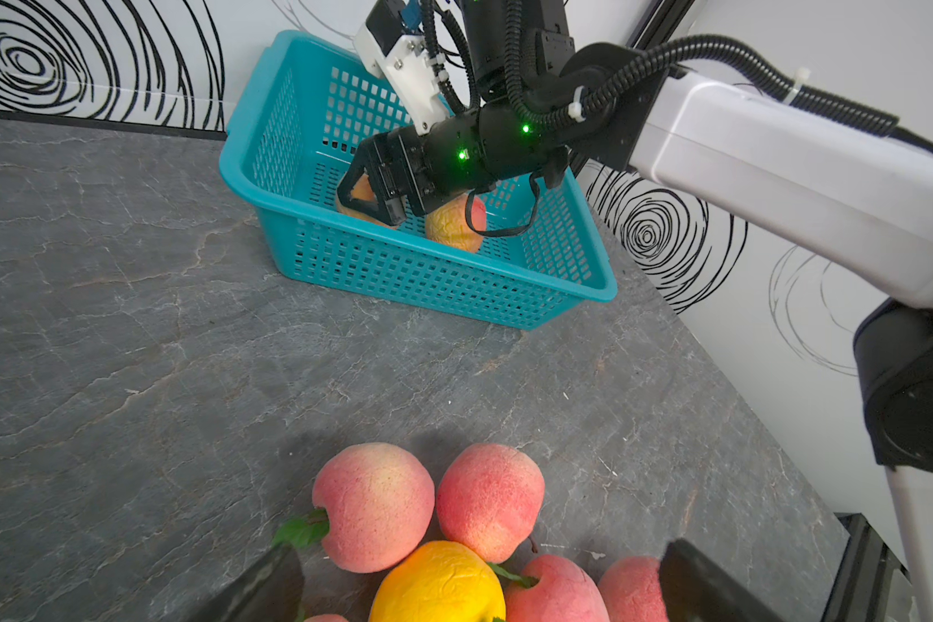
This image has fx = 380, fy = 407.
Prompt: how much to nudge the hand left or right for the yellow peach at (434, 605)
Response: My estimate is 2.5 cm left.

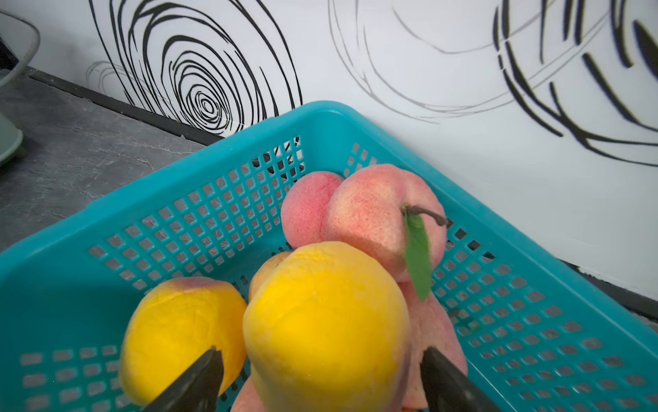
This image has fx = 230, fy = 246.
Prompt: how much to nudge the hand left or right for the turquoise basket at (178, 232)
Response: My estimate is 10.9 cm left.

